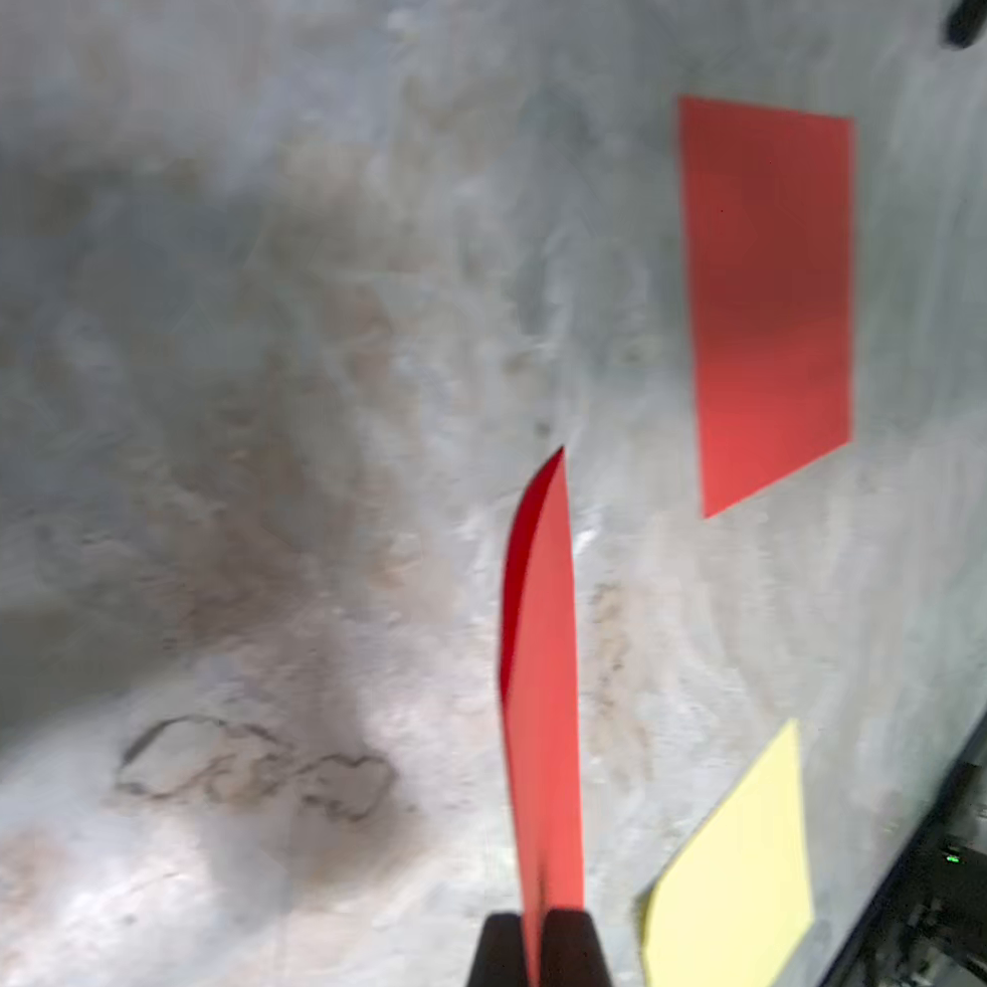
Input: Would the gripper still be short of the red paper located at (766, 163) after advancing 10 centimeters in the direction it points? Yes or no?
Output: Yes.
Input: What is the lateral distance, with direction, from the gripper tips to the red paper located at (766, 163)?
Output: Right 7.9 centimeters.
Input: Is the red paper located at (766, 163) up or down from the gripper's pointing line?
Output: Up.
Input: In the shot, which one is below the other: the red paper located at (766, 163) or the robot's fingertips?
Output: The robot's fingertips.
